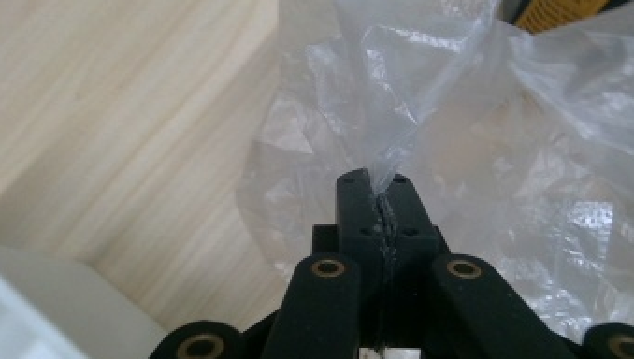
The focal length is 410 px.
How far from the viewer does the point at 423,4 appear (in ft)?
0.418

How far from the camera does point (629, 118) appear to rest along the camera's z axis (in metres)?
0.122

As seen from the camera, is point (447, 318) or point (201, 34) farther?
point (201, 34)

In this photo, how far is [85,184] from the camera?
0.216m

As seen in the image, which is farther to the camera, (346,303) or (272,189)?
(272,189)

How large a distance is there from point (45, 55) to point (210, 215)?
5.60 inches

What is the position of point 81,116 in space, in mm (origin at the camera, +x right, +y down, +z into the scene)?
(-129, -34, 226)

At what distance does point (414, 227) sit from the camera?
0.084 metres

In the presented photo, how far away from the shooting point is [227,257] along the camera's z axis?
0.649ft

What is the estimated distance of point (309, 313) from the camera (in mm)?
62

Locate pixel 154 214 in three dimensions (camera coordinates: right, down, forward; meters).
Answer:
(-0.082, 0.018, 0.207)

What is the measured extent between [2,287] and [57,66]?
0.524 feet

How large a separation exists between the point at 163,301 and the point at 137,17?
16.1cm

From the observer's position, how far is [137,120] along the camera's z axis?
221mm

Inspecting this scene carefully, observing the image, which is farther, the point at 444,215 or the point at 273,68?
the point at 273,68

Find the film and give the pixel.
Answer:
[406,113]

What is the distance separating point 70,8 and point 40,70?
42 millimetres

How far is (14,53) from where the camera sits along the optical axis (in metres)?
0.242
